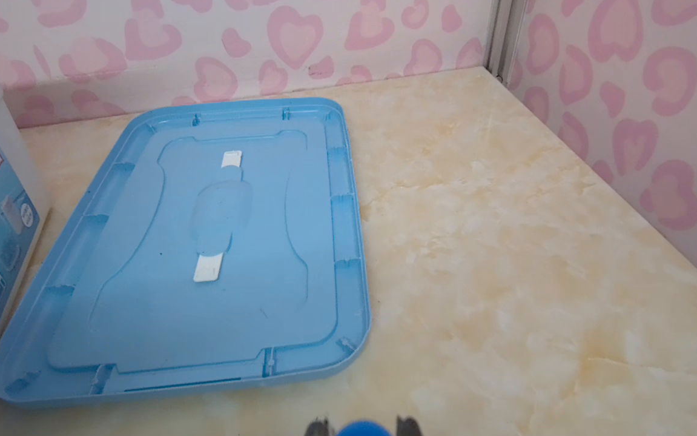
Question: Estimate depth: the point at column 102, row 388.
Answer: 260 mm

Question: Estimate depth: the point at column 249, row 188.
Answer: 392 mm

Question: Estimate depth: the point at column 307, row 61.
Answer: 563 mm

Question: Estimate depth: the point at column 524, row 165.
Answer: 413 mm

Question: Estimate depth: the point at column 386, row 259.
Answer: 332 mm

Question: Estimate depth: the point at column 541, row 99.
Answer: 552 mm

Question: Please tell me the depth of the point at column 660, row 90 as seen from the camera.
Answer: 384 mm

